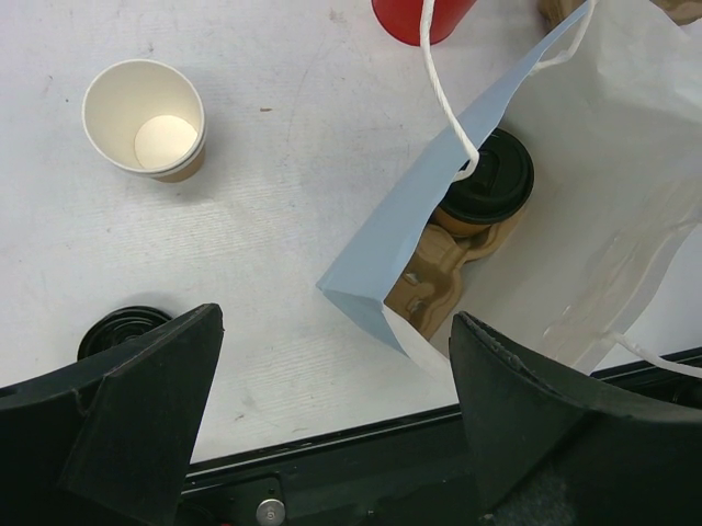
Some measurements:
(1) how far away is the moulded brown pulp carrier at pixel (433, 279) from the camera in this shot
Solution: 43.5 cm.
(2) Tell me which of the takeout coffee at pixel (488, 176) and the spot at pixel (374, 122) sits nearer to the lens.
Solution: The takeout coffee at pixel (488, 176).
(3) What's the distance from my viewpoint to the spot at pixel (630, 316)?
Solution: 22.0 cm.
(4) Estimate, in the real 3D scene, the distance from the takeout coffee at pixel (488, 176) to the moulded brown pulp carrier at pixel (433, 279).
Solution: 12.2 cm.
(5) What distance is the spot at pixel (278, 226) from the camera at?
Solution: 44.8 cm.
(6) Along the viewing direction, how far away is the spot at pixel (329, 32)?
Solution: 46.0 cm.
